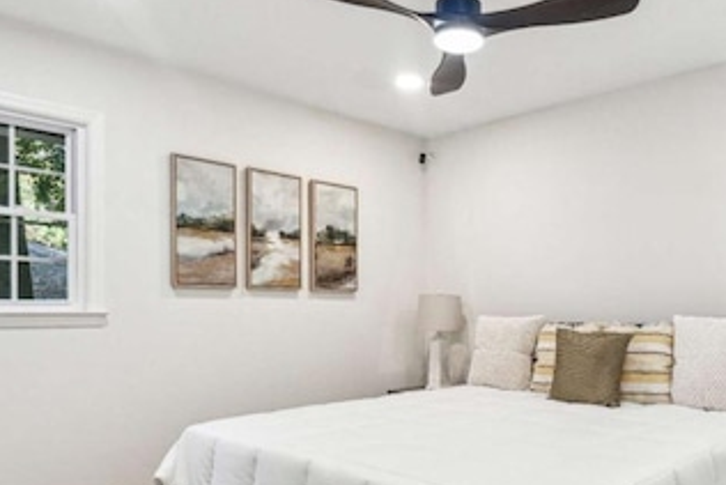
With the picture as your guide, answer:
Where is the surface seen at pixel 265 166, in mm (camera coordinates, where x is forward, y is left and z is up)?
(4585, 583, 460)

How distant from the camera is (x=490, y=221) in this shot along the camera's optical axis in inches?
194

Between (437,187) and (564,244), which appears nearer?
(564,244)

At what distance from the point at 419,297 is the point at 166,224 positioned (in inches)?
73.2

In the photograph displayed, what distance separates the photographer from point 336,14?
11.3 feet

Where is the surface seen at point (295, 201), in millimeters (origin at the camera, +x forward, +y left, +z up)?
(4676, 411, 251)

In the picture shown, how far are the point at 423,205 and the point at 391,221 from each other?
372mm

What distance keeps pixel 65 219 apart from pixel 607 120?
317cm

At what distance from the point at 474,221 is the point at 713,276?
1.92 metres

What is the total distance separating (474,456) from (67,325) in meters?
2.40

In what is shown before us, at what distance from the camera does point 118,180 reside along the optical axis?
13.2ft

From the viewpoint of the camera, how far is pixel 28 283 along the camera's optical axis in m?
3.79

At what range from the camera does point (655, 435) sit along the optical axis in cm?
250

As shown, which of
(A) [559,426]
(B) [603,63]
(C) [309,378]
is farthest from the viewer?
(C) [309,378]

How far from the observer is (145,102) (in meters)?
4.14

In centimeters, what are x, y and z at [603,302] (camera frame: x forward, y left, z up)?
(409, -155, -38)

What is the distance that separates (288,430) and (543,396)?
5.15 feet

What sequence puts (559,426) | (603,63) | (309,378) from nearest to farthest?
(559,426) < (603,63) < (309,378)

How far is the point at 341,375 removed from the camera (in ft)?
15.7

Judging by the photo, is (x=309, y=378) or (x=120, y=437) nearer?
(x=120, y=437)

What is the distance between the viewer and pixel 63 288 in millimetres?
3879

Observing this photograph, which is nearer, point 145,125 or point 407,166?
point 145,125

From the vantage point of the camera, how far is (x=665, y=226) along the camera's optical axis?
3804 mm
